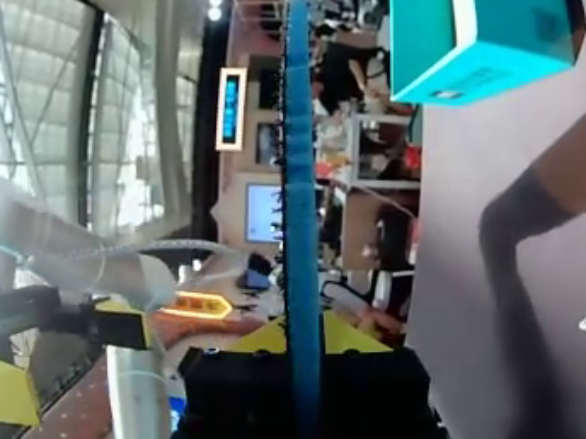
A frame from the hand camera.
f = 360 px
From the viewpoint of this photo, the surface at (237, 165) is 712.1 centimetres away.
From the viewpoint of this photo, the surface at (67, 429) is 244.9 centimetres away.
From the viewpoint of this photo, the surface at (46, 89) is 443.1 centimetres away.
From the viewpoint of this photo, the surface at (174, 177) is 662.1 centimetres away.
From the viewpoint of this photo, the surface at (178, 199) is 679.3 centimetres away.
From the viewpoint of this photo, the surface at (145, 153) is 618.3 centimetres away.
